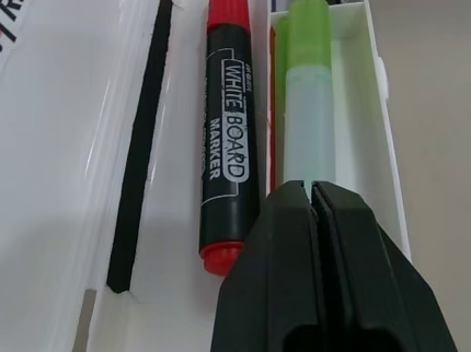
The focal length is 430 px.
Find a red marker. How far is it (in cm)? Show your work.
Position in the image: (226, 127)
Edge pixels: (205, 127), (254, 129)
Apparent size = sqrt((254 - 205)^2 + (129 - 127)^2) = 49 px
Real size: about 1.6 cm
Depth = focal length * real size / apparent size = 430 * 1.6 / 49 = 14.0 cm
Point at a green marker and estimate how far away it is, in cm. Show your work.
Position in the image: (305, 97)
Edge pixels: (285, 96), (332, 96)
Apparent size = 332 - 285 = 47 px
Real size: about 1.5 cm
Depth = focal length * real size / apparent size = 430 * 1.5 / 47 = 13.7 cm
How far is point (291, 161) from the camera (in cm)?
12.2
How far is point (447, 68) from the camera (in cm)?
15.8
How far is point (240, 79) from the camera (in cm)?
14.6
